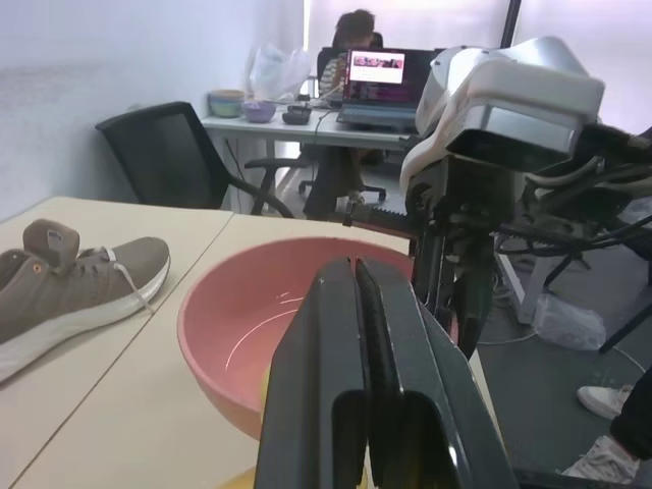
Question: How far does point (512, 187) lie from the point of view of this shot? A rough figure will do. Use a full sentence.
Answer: Point (512, 187) is at a depth of 8 inches.

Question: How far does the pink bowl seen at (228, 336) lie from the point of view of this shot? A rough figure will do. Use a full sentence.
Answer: The pink bowl seen at (228, 336) is at a depth of 10 inches.

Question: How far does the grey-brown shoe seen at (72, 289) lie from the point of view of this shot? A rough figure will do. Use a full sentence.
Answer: The grey-brown shoe seen at (72, 289) is at a depth of 16 inches.

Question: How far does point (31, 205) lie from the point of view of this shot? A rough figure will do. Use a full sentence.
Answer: Point (31, 205) is at a depth of 30 inches.

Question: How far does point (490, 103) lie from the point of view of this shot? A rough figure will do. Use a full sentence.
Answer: Point (490, 103) is at a depth of 5 inches.

